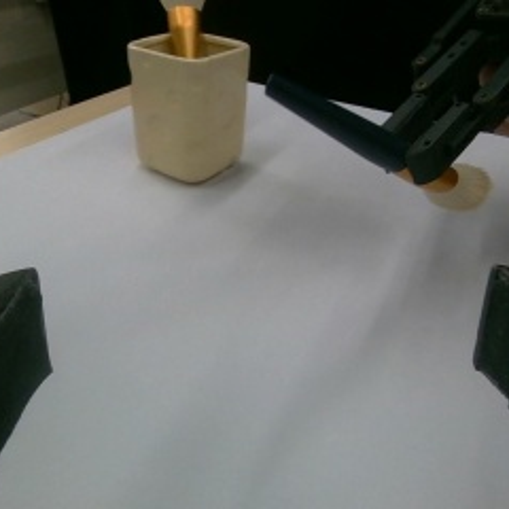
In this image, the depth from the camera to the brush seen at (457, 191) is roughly 25.9 centimetres.
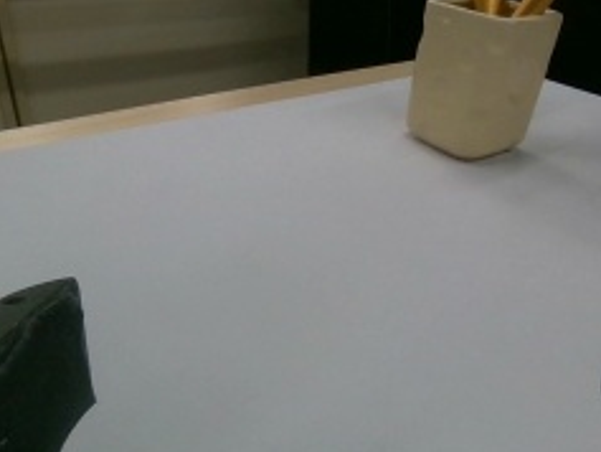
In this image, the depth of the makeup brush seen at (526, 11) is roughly 41.3 centimetres.
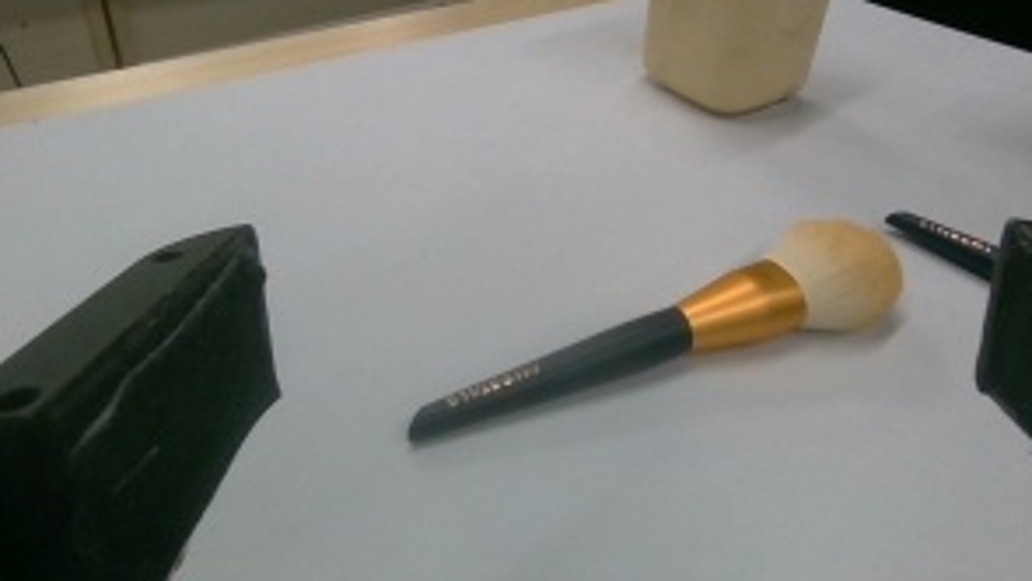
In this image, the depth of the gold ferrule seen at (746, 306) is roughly 26.5 centimetres.
